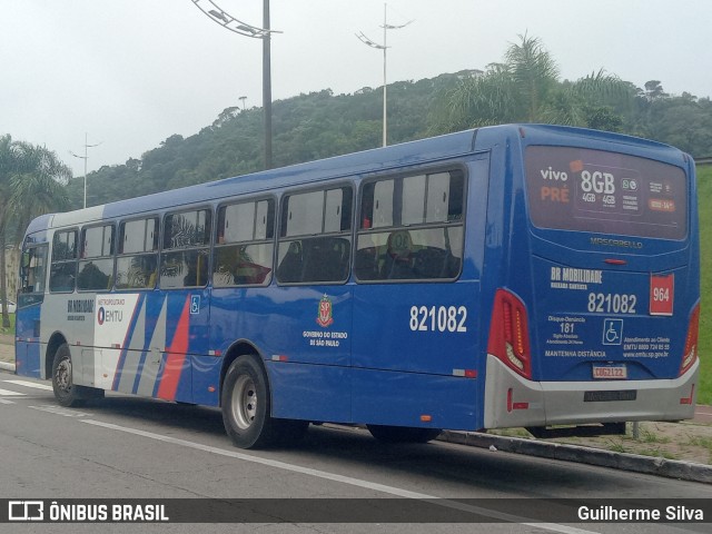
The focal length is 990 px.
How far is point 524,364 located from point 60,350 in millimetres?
10707

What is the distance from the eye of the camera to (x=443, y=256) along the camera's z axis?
9.17m

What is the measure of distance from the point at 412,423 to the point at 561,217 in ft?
7.76

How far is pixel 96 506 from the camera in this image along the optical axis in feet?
27.0

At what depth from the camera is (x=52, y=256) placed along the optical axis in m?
17.5

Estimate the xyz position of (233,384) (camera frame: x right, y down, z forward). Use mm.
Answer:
(-1517, 1448, 12156)

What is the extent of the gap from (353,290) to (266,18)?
381 inches

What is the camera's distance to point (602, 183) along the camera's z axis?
933 centimetres

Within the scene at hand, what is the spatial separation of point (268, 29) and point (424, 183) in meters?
9.79

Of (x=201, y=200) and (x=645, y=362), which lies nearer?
(x=645, y=362)

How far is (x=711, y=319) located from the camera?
22.4 m

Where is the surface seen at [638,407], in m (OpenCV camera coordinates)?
(2.67, 1.33, 9.34)

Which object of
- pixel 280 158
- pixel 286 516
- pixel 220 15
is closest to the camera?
pixel 286 516

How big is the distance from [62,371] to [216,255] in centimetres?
561

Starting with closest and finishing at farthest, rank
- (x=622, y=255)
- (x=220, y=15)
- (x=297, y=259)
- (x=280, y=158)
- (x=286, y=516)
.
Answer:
(x=286, y=516) → (x=622, y=255) → (x=297, y=259) → (x=220, y=15) → (x=280, y=158)

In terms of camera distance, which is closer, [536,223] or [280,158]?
[536,223]

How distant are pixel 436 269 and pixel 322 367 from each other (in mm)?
2117

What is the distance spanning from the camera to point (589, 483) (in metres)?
9.85

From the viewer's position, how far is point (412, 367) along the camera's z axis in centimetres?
936

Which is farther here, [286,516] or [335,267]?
[335,267]

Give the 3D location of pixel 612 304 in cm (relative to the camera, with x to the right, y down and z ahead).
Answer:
(240, 35, 923)

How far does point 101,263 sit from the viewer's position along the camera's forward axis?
15836 millimetres

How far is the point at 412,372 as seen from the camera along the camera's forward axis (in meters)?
9.36
